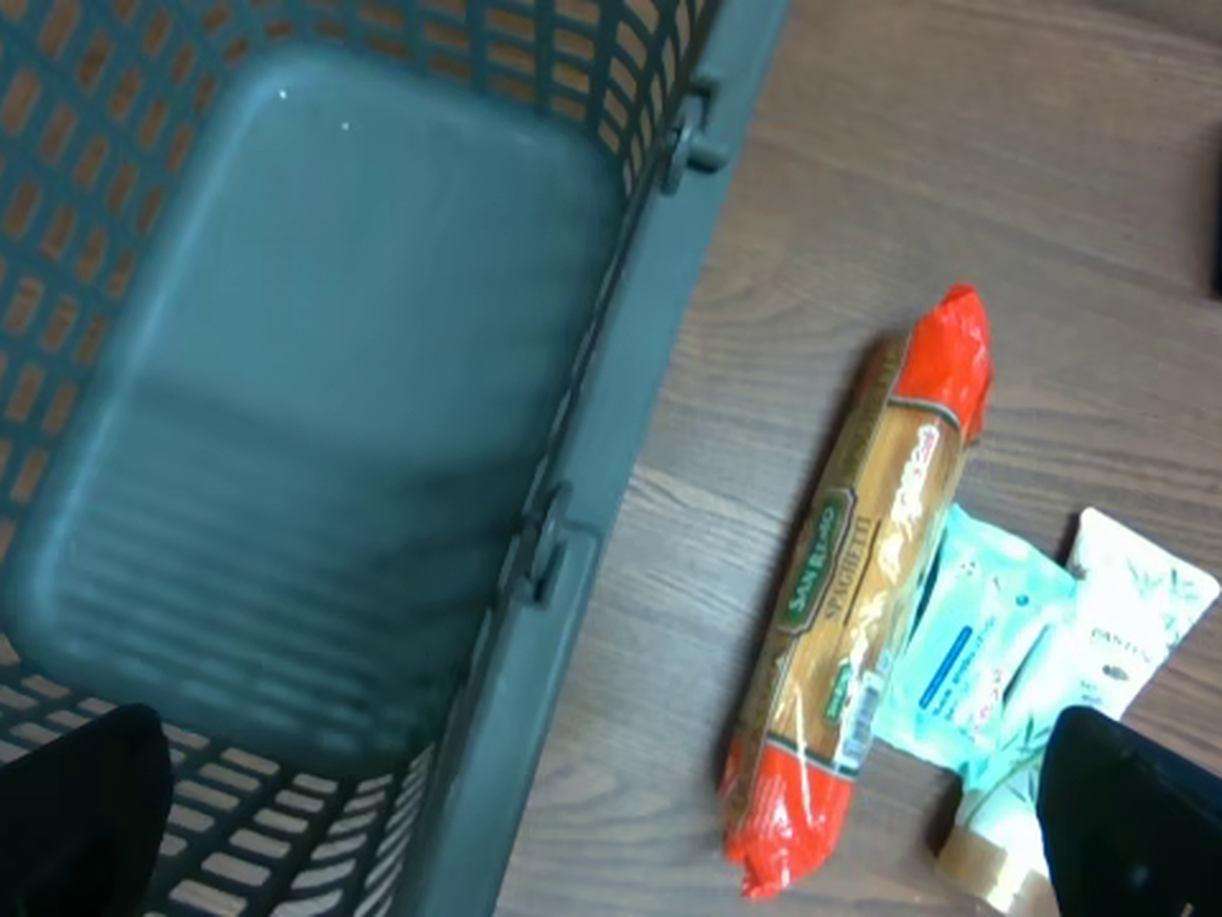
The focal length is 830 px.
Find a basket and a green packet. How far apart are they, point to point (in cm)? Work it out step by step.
Basket: at (240, 263), depth ≈ 44.1 cm
Green packet: at (999, 594), depth ≈ 42.3 cm
Gap across the image ≈ 43.4 cm
Depth gap = 44.1 − 42.3 = 1.8 cm
Distance = √(gap across the image² + depth gap²) = √(43.4² + 1.8²) = 43.4 cm
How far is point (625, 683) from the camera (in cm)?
44.0
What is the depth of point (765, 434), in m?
0.464
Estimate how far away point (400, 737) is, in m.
0.409
